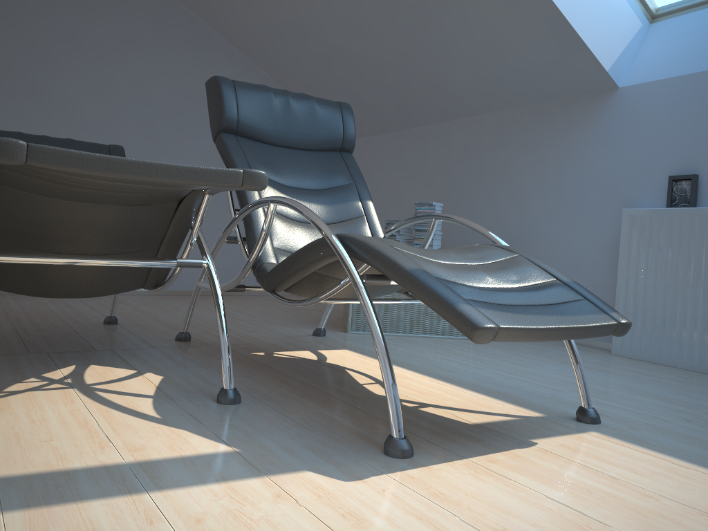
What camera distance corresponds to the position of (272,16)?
14.9 ft

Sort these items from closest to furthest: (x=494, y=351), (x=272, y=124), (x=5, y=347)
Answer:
(x=5, y=347) < (x=272, y=124) < (x=494, y=351)

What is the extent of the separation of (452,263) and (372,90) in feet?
10.6

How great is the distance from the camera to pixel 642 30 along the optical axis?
3.59 meters

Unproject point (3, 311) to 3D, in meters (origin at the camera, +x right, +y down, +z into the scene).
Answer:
(-2.04, 0.27, 3.57)

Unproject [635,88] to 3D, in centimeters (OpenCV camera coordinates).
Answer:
(157, -99, 343)

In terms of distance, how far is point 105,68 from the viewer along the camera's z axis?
4.69 meters

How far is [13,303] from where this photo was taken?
3969 mm

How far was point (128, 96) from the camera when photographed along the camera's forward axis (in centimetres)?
479

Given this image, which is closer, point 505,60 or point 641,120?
point 641,120

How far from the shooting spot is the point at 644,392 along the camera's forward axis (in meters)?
2.44

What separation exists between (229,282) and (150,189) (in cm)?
92

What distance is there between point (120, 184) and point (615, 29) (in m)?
3.04

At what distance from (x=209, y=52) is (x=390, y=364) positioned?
14.1 ft

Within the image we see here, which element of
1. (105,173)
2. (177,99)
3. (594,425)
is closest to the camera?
(105,173)

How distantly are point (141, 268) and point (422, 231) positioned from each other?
190 cm

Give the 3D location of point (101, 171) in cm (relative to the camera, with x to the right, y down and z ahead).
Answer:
(-56, -21, 135)

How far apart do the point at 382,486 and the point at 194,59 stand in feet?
14.9

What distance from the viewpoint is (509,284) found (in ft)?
6.04

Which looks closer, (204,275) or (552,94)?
(204,275)

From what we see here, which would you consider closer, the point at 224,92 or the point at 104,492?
the point at 104,492

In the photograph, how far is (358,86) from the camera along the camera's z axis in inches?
192

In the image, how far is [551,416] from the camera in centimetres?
198
